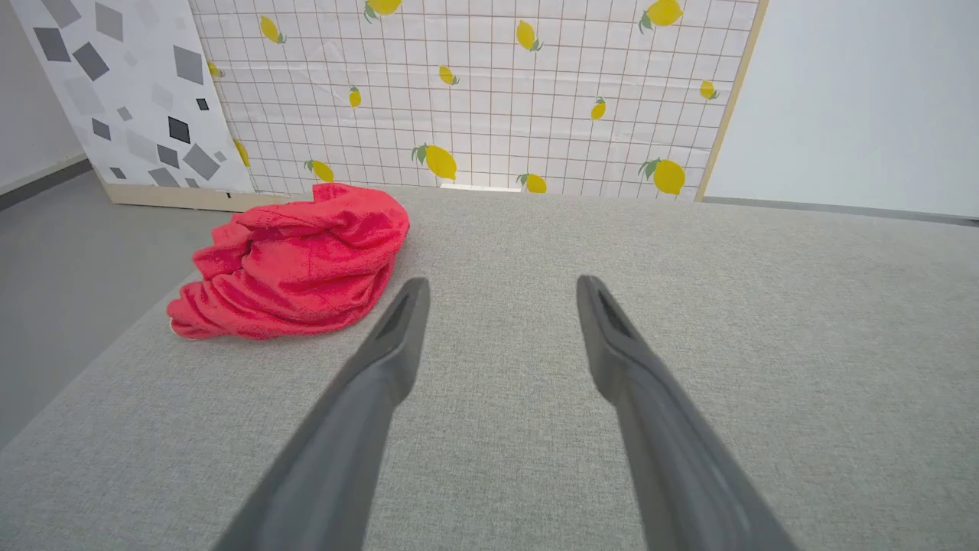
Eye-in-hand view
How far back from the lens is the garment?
27.2 cm
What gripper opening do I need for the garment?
9.9 cm
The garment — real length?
16.0 cm
